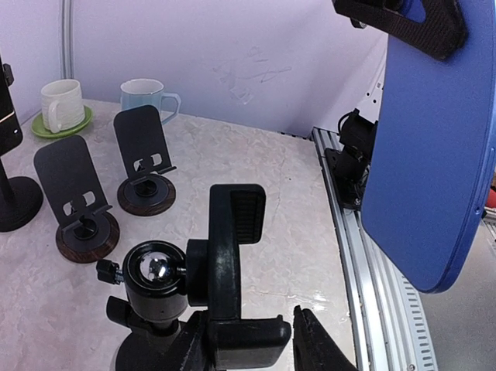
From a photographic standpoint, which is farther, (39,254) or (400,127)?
(39,254)

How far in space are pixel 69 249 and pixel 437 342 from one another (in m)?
0.530

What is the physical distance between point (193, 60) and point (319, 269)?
56.2 cm

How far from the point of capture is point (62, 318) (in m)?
0.233

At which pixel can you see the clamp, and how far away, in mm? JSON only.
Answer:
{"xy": [233, 233], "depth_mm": 100}

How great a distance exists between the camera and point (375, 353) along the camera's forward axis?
0.901 feet

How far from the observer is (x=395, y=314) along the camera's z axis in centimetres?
32.3

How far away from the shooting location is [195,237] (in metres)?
0.370

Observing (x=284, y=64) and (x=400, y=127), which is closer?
(x=400, y=127)

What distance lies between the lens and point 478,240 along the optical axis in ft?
1.647

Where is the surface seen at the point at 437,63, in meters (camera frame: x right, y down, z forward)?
(0.066, -0.043, 0.074)

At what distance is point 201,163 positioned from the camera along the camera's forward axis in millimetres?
500

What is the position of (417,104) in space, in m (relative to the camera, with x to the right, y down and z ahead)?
(0.064, -0.031, 0.088)

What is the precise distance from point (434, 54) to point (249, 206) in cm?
9.7

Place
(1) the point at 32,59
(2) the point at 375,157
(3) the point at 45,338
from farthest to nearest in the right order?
(1) the point at 32,59
(3) the point at 45,338
(2) the point at 375,157

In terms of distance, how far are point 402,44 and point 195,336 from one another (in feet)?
0.448

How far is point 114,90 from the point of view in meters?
0.687

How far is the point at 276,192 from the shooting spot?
48.4cm
